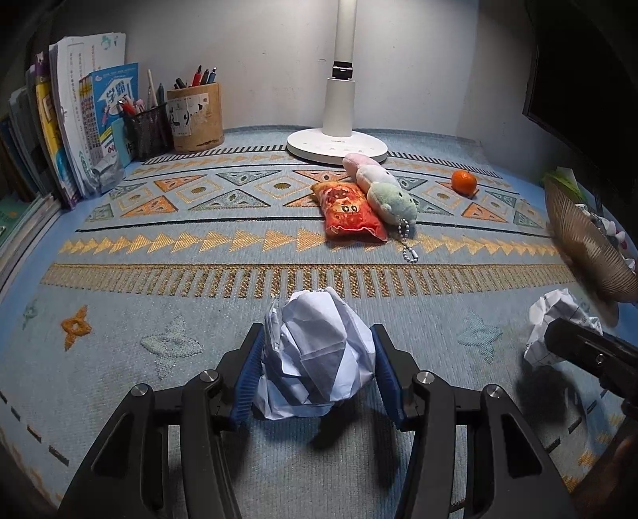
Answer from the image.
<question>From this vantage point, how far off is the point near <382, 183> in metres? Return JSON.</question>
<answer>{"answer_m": 0.201}</answer>
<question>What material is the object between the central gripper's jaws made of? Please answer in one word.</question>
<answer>Paper</answer>
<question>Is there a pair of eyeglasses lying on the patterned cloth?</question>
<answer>No, there is not.</answer>
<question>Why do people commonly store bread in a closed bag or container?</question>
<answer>A closed bag or container helps to keep bread from drying out.</answer>
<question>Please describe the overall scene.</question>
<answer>The photo shows a table covered with a patterned blue-grey cloth, with dark gripper jaws in the foreground. Small soft items and a small orange object lie near the base of a white stand. Books and pen holders stand on the left, while a ridged, bowl-like object and a dark screen are on the right.</answer>
